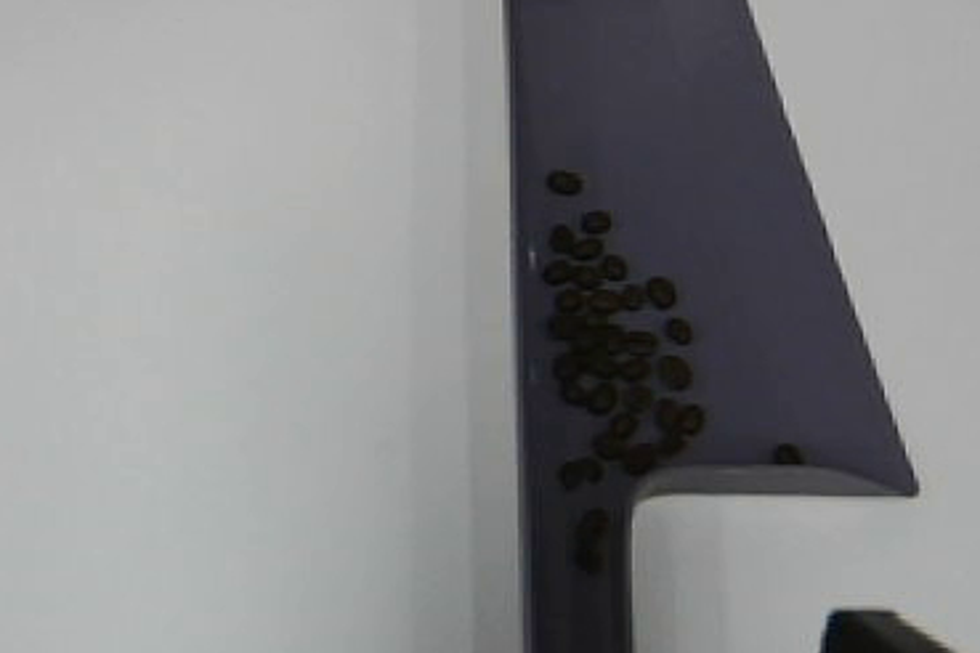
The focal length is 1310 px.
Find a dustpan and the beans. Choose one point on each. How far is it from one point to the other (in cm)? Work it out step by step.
Dustpan: at (675, 131), depth ≈ 45.9 cm
Beans: at (625, 346), depth ≈ 42.2 cm
Offset in the image plane ≈ 8.0 cm
Depth offset = 45.9 - 42.2 = 3.7 cm
Distance = √(offset in the image plane² + depth offset²) = √(8.0² + 3.7²) = 8.8 cm
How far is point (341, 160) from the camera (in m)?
0.453
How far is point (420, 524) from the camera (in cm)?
40.1
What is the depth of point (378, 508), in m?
0.403
